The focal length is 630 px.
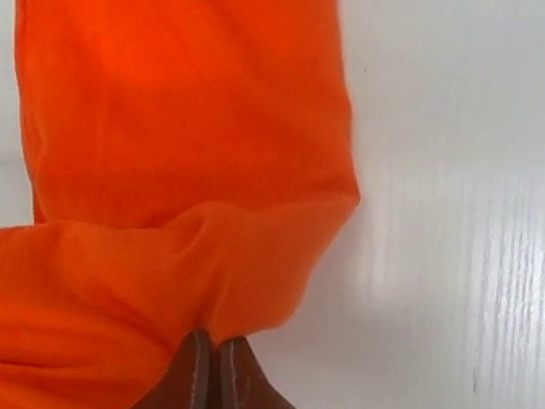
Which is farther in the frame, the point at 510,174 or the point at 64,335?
the point at 510,174

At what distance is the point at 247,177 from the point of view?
257 mm

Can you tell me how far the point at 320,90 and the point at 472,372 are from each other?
0.398 ft

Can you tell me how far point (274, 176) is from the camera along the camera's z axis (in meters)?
0.254

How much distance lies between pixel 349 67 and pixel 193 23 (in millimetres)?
66

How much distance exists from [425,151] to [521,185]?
35 millimetres

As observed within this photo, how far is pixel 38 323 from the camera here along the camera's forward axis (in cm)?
16.7

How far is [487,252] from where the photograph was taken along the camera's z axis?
235mm

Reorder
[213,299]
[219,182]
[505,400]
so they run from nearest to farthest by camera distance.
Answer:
[213,299], [505,400], [219,182]

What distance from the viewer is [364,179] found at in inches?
9.69

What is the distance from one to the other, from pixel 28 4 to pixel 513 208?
22.1cm

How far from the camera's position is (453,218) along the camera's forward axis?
238 millimetres

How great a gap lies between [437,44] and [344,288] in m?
0.096

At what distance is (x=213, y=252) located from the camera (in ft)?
0.559

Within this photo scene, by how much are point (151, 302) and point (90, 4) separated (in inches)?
6.46

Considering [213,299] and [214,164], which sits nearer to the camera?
[213,299]

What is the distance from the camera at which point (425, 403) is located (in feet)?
0.760

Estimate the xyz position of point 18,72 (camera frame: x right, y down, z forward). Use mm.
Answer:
(-115, -60, 288)

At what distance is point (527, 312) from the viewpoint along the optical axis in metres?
0.230

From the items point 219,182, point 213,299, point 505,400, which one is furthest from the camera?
point 219,182

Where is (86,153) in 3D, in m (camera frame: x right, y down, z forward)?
(-0.080, -0.022, 0.272)

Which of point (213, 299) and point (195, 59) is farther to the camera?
point (195, 59)

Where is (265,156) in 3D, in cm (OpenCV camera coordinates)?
(-0.3, -1.9, 25.7)
